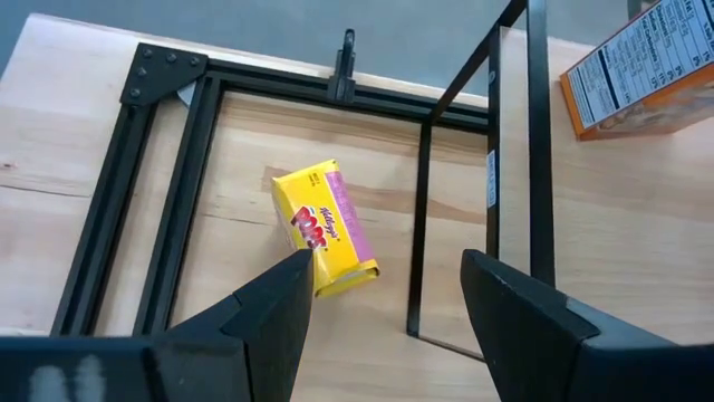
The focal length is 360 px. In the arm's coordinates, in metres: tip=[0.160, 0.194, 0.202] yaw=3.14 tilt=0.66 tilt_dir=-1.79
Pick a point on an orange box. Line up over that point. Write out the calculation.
Orange box: at (638, 87)
Going straight down, the gripper lands at: (349, 289)
Offset right in the picture ≈ 0.129 m
Offset up in the picture ≈ 0.089 m
Picture right, in the arm's axes = (cos(yaw), sin(yaw)) = (cos(3.14), sin(3.14)) = (-1.000, 0.002)
Picture up, in the arm's axes = (-sin(yaw), cos(yaw)) = (-0.002, -1.000)
Move = offset right · picture right + offset up · picture up = 0.129 · (-1.000, 0.002) + 0.089 · (-0.002, -1.000) = (-0.129, -0.089) m
Target = tip + move = (0.160, 0.194) + (-0.129, -0.089) = (0.031, 0.105) m
Distance to move = √((-0.129)² + (-0.089)²) = 0.157 m
Already lined up (within 0.02 m)? 0.157 ≥ 0.02, so no
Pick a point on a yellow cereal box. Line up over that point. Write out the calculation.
Yellow cereal box: at (314, 206)
Going straight down, the gripper lands at: (349, 289)
Offset right in the picture ≈ -0.022 m
Offset up in the picture ≈ 0.045 m
Picture right, in the arm's axes = (cos(yaw), sin(yaw)) = (cos(3.14), sin(3.14)) = (-1.000, 0.002)
Picture up, in the arm's axes = (-sin(yaw), cos(yaw)) = (-0.002, -1.000)
Move = offset right · picture right + offset up · picture up = -0.022 · (-1.000, 0.002) + 0.045 · (-0.002, -1.000) = (0.022, -0.045) m
Target = tip + move = (0.160, 0.194) + (0.022, -0.045) = (0.182, 0.149) m
Distance to move = √(0.022² + (-0.045)²) = 0.050 m
Already lined up (within 0.02 m)? 0.050 ≥ 0.02, so no
